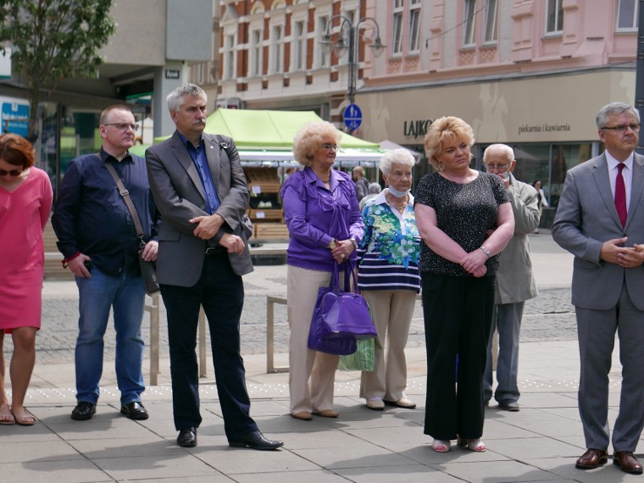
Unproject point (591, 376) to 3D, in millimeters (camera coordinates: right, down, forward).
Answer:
(1501, 752, 6651)

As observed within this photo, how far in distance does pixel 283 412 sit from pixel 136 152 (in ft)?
63.6

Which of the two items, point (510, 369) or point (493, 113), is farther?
point (493, 113)

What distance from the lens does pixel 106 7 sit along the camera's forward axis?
69.7 ft

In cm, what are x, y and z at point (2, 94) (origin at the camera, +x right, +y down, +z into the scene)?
(-658, -302, 2463)

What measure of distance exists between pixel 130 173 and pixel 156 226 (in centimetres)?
38

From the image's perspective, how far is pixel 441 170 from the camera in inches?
275

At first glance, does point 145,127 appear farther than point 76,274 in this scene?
Yes

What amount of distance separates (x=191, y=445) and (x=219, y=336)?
2.06 feet

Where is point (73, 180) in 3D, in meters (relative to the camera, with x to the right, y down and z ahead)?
(-1.55, -0.38, 7.47)

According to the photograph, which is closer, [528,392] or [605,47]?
[528,392]

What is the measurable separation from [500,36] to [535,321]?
26.4m

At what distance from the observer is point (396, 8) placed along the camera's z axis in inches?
1773

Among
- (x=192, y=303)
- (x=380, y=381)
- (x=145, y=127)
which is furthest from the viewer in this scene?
(x=145, y=127)

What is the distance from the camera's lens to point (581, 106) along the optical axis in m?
35.3

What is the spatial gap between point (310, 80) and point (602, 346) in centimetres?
4386

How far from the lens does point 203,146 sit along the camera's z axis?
6.93 m

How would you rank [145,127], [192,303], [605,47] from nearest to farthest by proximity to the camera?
[192,303] < [605,47] < [145,127]

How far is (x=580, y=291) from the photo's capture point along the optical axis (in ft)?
21.8

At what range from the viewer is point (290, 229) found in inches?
304

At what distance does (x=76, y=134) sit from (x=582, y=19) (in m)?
15.4

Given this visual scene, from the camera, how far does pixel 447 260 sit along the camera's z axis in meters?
6.76

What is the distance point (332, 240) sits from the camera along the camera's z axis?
766cm
